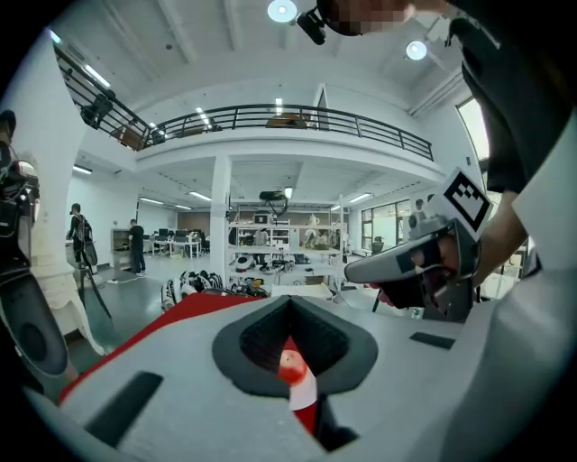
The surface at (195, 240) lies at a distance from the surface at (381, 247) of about 7.6 meters.
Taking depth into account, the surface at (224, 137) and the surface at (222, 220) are 1.5 meters apart.
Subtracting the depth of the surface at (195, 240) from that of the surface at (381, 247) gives -1.3 meters.
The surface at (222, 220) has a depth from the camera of 2.1 meters.
